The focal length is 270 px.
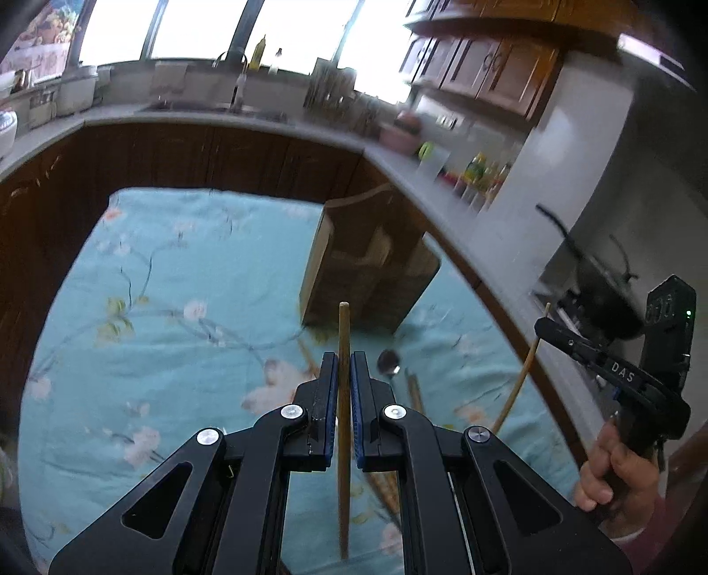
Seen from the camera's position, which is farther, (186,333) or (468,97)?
(468,97)

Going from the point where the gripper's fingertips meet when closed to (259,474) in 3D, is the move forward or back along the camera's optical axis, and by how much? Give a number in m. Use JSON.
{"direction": "back", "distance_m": 0.080}

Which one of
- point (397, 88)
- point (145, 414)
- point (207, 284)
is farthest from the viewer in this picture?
point (397, 88)

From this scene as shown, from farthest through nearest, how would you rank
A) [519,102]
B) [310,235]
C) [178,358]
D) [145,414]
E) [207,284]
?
[519,102], [310,235], [207,284], [178,358], [145,414]

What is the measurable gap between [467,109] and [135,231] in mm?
1679

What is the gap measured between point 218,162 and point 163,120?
35.1cm

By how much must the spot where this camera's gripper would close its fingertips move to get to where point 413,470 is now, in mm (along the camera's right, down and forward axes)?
(17, 7, -78)

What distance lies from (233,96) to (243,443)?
168.7cm

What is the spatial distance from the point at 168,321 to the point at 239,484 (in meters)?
0.30

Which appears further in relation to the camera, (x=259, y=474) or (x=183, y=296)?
(x=183, y=296)

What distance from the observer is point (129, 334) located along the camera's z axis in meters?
0.24

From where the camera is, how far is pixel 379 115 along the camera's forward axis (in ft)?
4.80

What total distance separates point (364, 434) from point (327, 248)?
0.23 m

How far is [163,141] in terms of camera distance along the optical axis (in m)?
0.89

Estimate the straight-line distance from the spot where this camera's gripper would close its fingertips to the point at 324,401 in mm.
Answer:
49

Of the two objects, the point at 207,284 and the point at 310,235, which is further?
the point at 310,235

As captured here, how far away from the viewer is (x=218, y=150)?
102.6 cm

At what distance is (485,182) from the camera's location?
3.669ft

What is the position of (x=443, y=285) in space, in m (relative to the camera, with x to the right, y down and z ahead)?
(0.220, -0.010, 0.558)

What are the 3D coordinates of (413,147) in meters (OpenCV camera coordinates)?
(0.446, -0.876, 1.477)

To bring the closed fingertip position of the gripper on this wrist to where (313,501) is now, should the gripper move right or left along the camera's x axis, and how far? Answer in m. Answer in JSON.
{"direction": "left", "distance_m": 0.025}

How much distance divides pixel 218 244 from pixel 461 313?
0.47 metres

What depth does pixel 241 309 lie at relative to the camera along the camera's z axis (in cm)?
33.6

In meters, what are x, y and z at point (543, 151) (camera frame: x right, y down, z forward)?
(0.709, -0.486, 0.665)

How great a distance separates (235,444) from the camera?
0.06 meters

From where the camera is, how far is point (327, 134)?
1194mm

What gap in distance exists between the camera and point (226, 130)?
3.193ft
